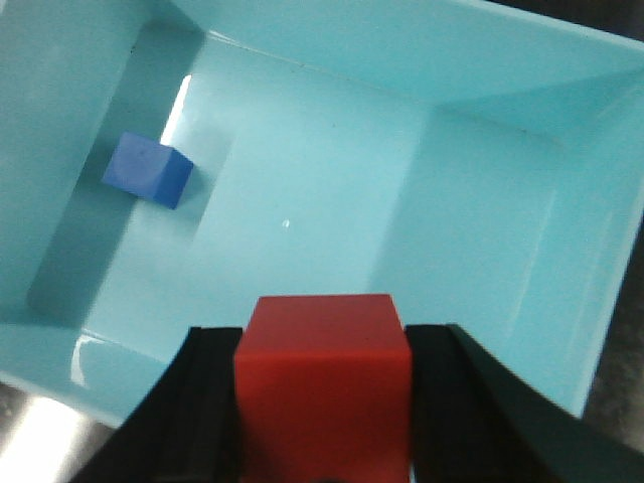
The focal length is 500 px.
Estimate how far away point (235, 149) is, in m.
0.342
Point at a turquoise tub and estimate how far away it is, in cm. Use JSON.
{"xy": [483, 60], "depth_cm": 26.6}
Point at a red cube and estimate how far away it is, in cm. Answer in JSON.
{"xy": [322, 386], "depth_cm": 9.2}
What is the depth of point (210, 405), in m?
0.086
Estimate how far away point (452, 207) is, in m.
0.325
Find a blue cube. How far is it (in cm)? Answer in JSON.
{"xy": [147, 169], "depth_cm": 30.6}
